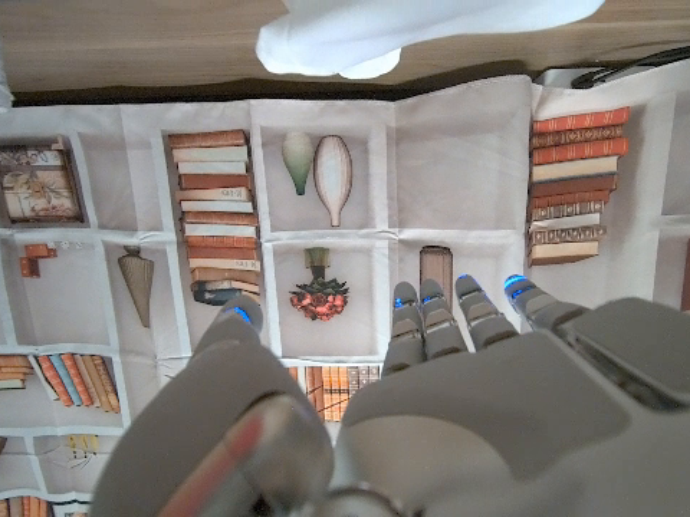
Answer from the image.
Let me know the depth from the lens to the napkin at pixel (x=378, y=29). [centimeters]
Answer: It's roughly 16.0 cm from the lens.
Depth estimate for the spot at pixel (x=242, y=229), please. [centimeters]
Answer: It's roughly 52.5 cm from the lens.
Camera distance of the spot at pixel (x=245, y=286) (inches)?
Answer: The camera is 21.4 in from the spot at pixel (x=245, y=286).
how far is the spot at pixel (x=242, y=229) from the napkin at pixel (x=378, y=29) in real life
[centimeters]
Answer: Looks like 41.2 cm.
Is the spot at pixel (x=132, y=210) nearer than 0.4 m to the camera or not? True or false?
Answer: False
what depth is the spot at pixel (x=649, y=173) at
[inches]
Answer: About 16.5 in.
